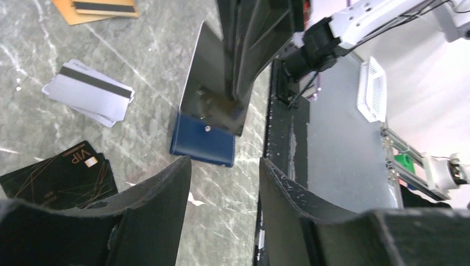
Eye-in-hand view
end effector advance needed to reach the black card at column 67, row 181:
0.044 m
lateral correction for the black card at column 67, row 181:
Left
